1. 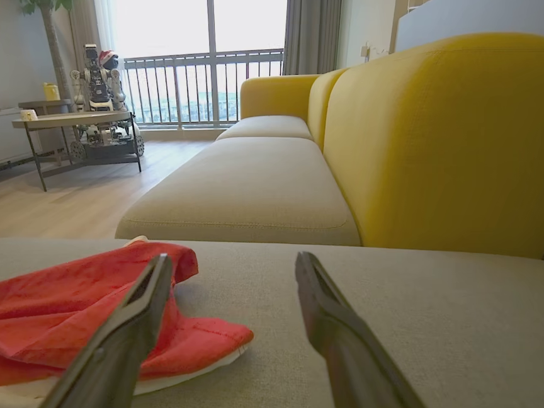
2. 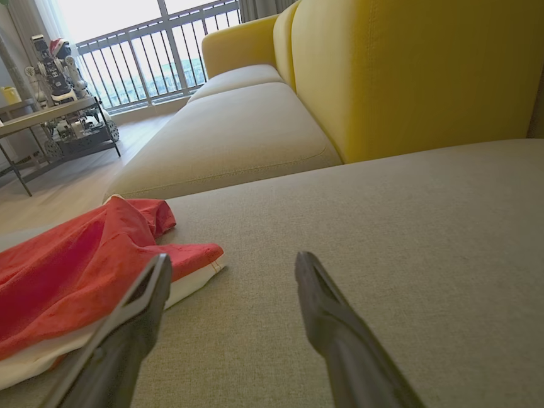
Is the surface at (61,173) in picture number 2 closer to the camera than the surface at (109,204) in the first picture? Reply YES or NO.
NO
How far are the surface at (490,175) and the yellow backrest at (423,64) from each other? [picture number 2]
0.23 m
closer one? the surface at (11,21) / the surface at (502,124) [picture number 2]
The surface at (502,124)
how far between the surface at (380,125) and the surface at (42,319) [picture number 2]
0.55 m
